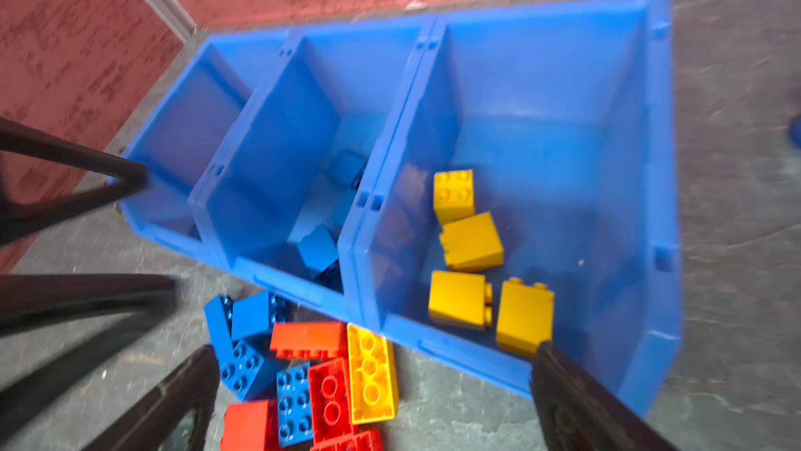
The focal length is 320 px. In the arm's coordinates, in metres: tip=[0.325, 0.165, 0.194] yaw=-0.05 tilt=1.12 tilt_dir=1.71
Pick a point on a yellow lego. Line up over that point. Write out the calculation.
Yellow lego: pixel (371, 355)
Where the gripper would land: (458, 404)
Error right in the image ≈ -0.061 m
Error up in the image ≈ 0.030 m
Image right, in the arm's axes = (cos(yaw), sin(yaw)) = (cos(-0.05), sin(-0.05)) = (0.999, -0.050)
Image up, in the arm's axes = (-sin(yaw), cos(yaw)) = (0.050, 0.999)
Move = error right * image right + error up * image up = -0.061 * (0.999, -0.050) + 0.030 * (0.050, 0.999) = (-0.059, 0.033) m
Goal = tip + move = (0.325, 0.165) + (-0.059, 0.033) = (0.266, 0.198) m
Distance to move = sqrt((-0.059)^2 + 0.033^2) = 0.068 m
Lined up to begin with (within 0.02 m)? 0.068 >= 0.02, so no
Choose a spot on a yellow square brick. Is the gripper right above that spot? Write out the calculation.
Yellow square brick: pixel (453, 185)
Where the gripper would land: (458, 404)
Error right in the image ≈ 0.023 m
Error up in the image ≈ 0.142 m
Image right, in the arm's axes = (cos(yaw), sin(yaw)) = (cos(-0.05), sin(-0.05)) = (0.999, -0.050)
Image up, in the arm's axes = (-sin(yaw), cos(yaw)) = (0.050, 0.999)
Move = error right * image right + error up * image up = 0.023 * (0.999, -0.050) + 0.142 * (0.050, 0.999) = (0.030, 0.141) m
Goal = tip + move = (0.325, 0.165) + (0.030, 0.141) = (0.355, 0.306) m
Distance to move = sqrt(0.030^2 + 0.141^2) = 0.144 m
Lined up (within 0.02 m)? 0.144 >= 0.02, so no
